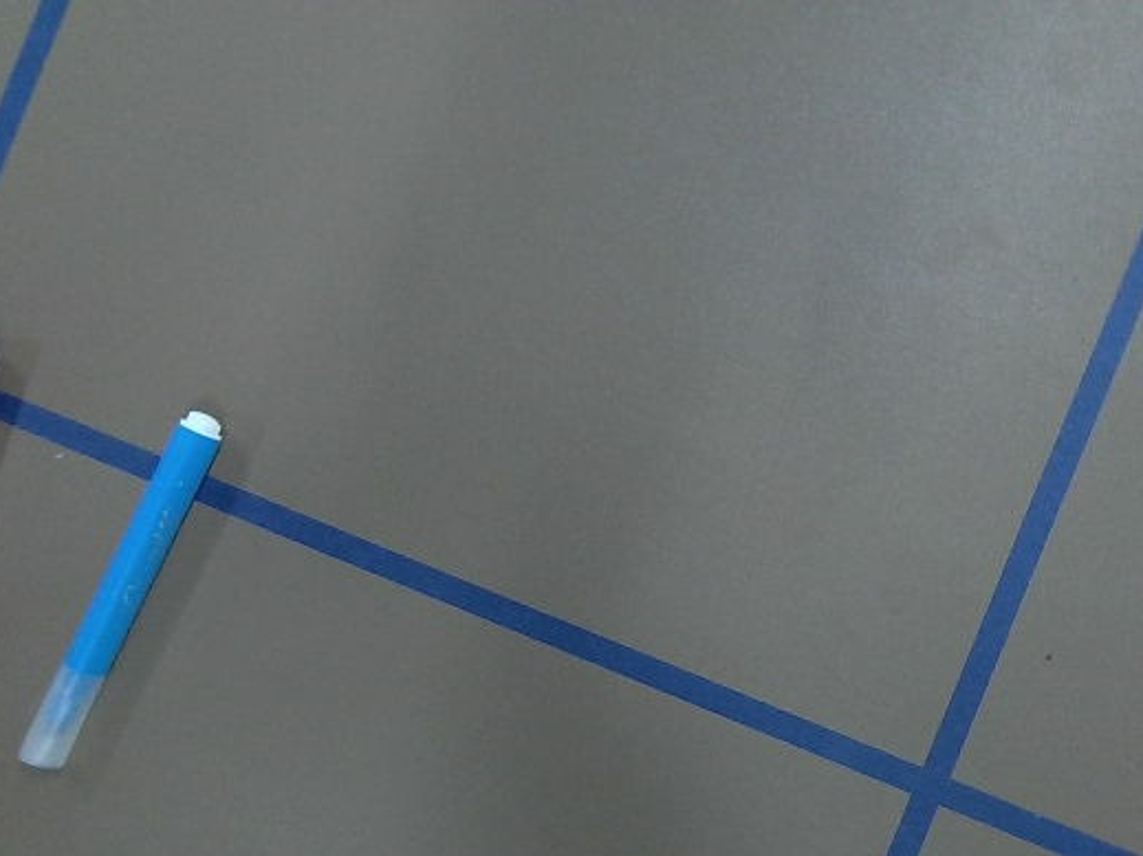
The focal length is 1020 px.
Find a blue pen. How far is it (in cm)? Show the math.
Pixel: (192, 450)
Opposite edges: (37, 766), (208, 413)
Apparent size = √((208 - 37)² + (766 - 413)²) = 392 px
Real size ≈ 13.6 cm
Depth = focal length × real size / apparent size = 1020 × 13.6 / 392 = 35.4 cm
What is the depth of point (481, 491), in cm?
35.9
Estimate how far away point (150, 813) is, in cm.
36.0
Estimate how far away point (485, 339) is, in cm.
36.1
